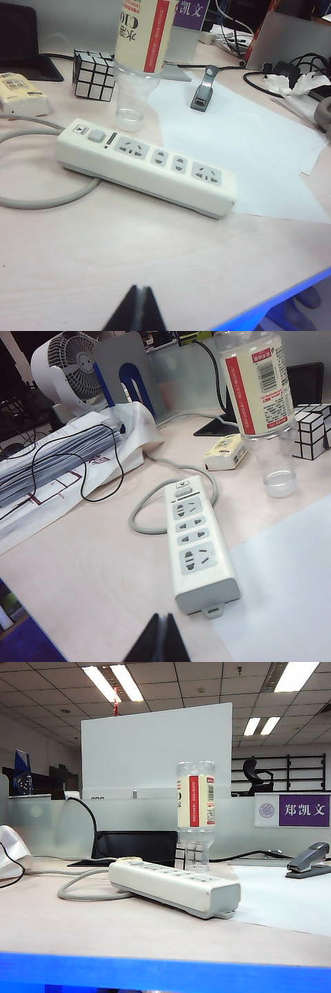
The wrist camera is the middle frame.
Input: Determine the axial distance between the fingertips and the power strip at x=195, y=542. Use cm.
Output: 18.0 centimeters.
Input: To get my fingers lined up with the power strip at x=195, y=542, which way and how far do I move sideways (cm)?
Output: Right by 0.9 centimeters.
Input: Tell me how far the end effector's fingertips are from the button at x=184, y=489. Use cm.
Output: 31.1 centimeters.
